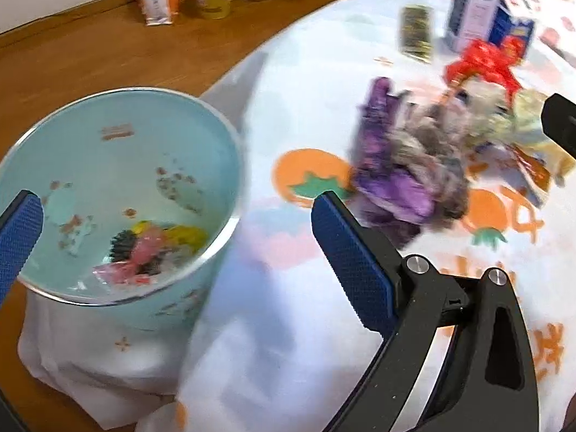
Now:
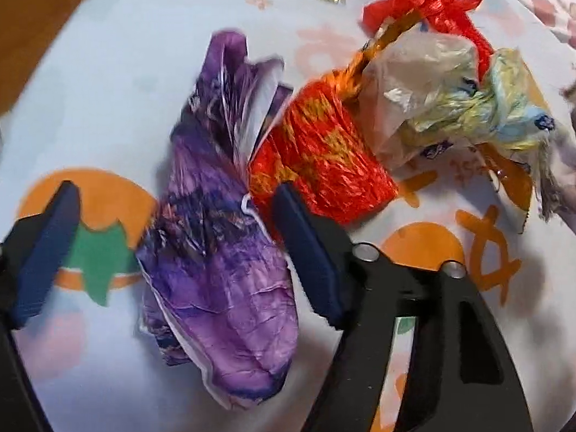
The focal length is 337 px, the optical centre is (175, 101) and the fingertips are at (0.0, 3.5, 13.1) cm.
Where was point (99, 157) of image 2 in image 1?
[317, 142]
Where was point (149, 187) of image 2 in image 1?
[345, 158]
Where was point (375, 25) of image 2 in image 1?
[450, 78]
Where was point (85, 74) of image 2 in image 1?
[294, 98]
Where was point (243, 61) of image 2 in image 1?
[389, 94]
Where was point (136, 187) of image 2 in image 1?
[339, 158]
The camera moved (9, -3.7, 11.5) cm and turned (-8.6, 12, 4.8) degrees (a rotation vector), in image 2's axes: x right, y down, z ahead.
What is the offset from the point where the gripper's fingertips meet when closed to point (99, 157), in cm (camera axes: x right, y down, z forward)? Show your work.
Same point in image 1: (317, 142)
Lens distortion: too large to triangulate
Depth by eye ≈ 14.6 cm
Right of the camera = (x - centre x) · depth / focal length = (99 - 175) · 14.6 / 337 = -3.3 cm
Down from the camera = (y - centre y) · depth / focal length = (157 - 101) · 14.6 / 337 = 2.4 cm
From the fingertips = (right, down, depth) - fingertips = (-3.3, 2.4, 14.6) - (0.0, 3.5, 13.1) = (-3.3, -1.1, 1.5) cm
Between the fingers? no
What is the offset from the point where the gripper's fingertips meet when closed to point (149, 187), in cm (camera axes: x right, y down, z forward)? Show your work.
Same point in image 1: (345, 158)
Lens distortion: too large to triangulate
Depth by eye ≈ 13.6 cm
Right of the camera = (x - centre x) · depth / focal length = (149 - 175) · 13.6 / 337 = -1.0 cm
Down from the camera = (y - centre y) · depth / focal length = (187 - 101) · 13.6 / 337 = 3.5 cm
From the fingertips = (right, down, depth) - fingertips = (-1.0, 3.5, 13.6) - (0.0, 3.5, 13.1) = (-1.0, 0.0, 0.5) cm
Between the fingers? maybe
